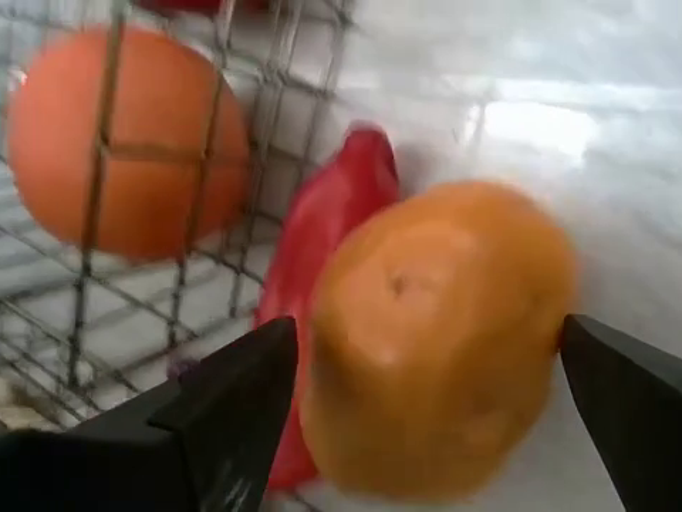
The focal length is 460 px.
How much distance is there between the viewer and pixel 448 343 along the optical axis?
0.092 m

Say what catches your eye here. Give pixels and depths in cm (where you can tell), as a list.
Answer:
- orange-yellow fruit (428, 342): 9.2 cm
- long red pepper (326, 243)

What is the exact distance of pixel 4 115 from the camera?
0.281 m

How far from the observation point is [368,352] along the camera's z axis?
0.098 m

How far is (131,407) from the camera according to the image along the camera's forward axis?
67 millimetres

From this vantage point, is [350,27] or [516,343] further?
[350,27]

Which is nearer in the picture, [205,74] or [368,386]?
[368,386]

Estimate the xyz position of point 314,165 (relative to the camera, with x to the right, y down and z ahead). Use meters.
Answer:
(-0.010, -0.035, 0.180)

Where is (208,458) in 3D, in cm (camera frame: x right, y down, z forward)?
(-1.9, 2.9, 6.7)

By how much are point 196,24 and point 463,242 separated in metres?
0.169

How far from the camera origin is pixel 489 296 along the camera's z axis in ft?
0.306

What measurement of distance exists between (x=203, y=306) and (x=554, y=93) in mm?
166

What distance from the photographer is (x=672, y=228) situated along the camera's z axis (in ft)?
0.402

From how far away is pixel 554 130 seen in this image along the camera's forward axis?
13.6cm

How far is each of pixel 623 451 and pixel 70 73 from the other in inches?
6.76

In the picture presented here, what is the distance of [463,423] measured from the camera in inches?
3.82

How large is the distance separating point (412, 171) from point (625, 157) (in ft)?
0.219

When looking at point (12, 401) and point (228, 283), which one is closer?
point (228, 283)
